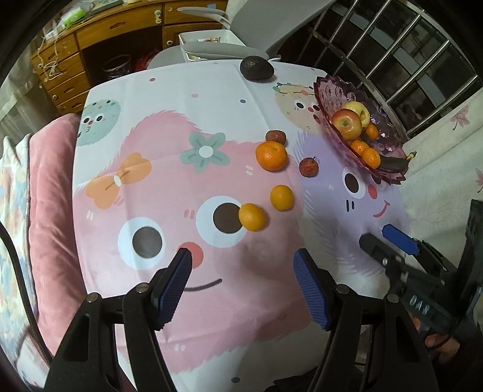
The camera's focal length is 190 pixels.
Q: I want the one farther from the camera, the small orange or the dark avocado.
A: the dark avocado
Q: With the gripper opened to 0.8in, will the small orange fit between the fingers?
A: no
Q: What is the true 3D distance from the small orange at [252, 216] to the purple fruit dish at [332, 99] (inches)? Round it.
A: 13in
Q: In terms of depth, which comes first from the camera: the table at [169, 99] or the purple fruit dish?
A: the table
